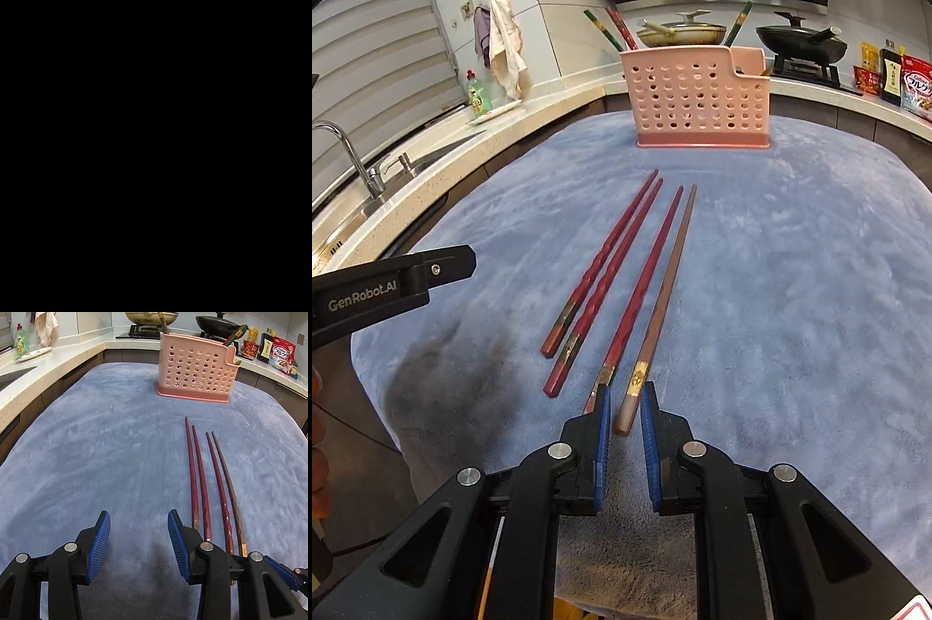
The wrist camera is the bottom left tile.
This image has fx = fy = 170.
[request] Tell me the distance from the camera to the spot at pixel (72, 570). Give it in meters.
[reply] About 0.061 m from the camera.
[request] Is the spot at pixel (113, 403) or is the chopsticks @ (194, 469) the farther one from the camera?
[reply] The spot at pixel (113, 403), by depth.
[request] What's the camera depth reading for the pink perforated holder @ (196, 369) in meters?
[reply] Depth: 0.321 m.
